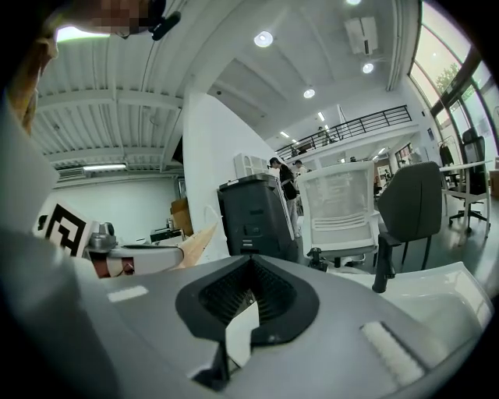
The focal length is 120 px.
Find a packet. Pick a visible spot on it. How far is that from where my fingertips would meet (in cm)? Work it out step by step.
Where the fingertips would meet: at (244, 252), depth ≈ 10.7 cm
Packet: at (195, 240), depth ≈ 17.2 cm
Ahead = object depth − fingertip depth = 17.2 − 10.7 = 6.5 cm
Right of the fingertips ≈ -8.3 cm
Down from the fingertips ≈ 1.7 cm
Straight-line distance = √(ahead² + right² + down²) = √(6.5² + (-8.3)² + 1.7²) = 10.7 cm
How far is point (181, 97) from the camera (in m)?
1.328
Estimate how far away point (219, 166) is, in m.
2.192
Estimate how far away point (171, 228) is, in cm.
211.5
